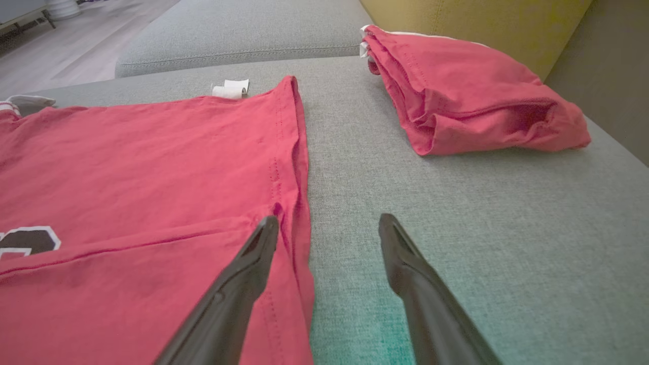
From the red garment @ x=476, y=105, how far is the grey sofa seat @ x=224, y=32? 48.6 cm.
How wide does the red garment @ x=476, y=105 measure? 14.1 cm.
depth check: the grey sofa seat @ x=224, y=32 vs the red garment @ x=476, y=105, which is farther The grey sofa seat.
